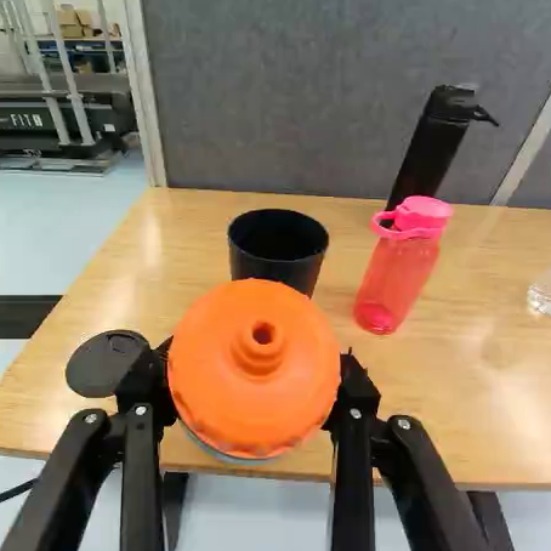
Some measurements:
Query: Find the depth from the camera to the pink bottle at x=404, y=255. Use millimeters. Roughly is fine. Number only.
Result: 308
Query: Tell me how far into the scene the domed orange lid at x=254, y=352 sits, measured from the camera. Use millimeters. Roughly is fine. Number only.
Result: 102
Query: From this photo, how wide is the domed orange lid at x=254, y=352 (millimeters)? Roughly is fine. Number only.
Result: 68
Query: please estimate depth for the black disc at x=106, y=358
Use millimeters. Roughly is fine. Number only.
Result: 342
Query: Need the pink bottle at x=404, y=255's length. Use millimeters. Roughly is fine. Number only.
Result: 175
